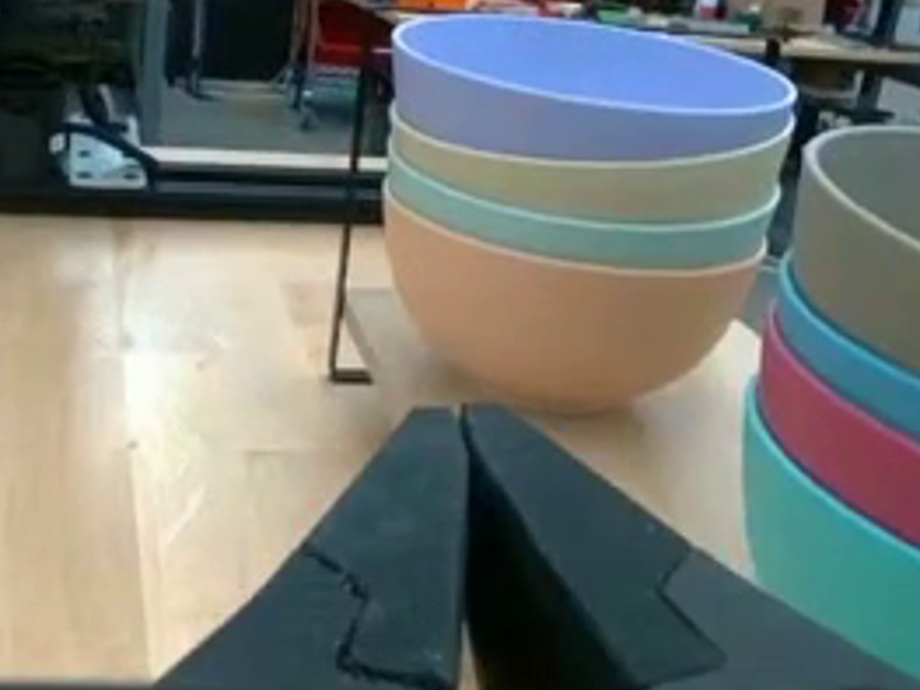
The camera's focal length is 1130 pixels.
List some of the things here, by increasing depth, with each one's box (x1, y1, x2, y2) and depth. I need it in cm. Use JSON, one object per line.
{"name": "beige bowl", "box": [388, 112, 791, 224], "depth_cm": 36.8}
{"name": "lavender bowl", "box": [392, 14, 794, 161], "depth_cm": 36.9}
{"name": "teal bowl", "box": [385, 154, 780, 270], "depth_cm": 37.2}
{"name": "beige bowl", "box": [381, 196, 759, 413], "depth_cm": 38.5}

